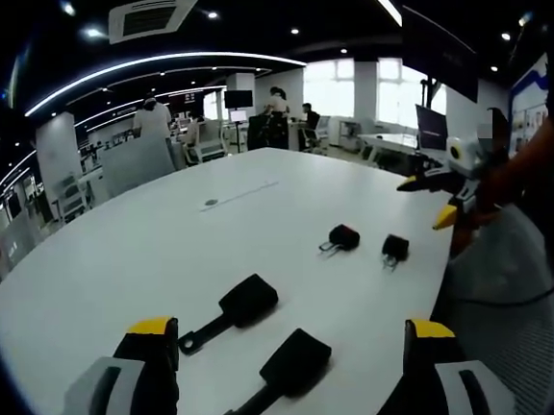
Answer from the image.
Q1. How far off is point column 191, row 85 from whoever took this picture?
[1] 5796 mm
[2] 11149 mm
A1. 1

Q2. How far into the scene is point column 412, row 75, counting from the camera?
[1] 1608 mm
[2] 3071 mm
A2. 2

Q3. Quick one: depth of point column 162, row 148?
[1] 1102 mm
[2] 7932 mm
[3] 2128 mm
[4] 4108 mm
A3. 1

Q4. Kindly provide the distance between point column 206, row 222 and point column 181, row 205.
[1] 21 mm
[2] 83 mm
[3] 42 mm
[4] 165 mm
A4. 4

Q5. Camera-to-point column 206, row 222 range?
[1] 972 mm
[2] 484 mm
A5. 2

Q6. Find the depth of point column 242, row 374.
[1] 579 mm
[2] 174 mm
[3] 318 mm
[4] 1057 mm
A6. 2

